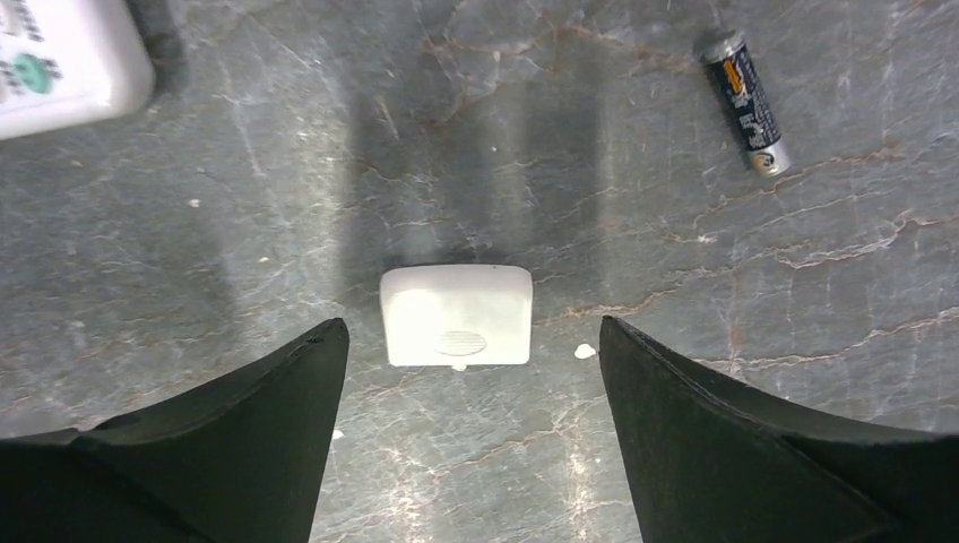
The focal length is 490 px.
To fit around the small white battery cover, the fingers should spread 4.9 cm.
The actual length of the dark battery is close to 4.3 cm.
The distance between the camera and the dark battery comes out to 13.2 cm.
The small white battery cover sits 15.9 cm from the camera.
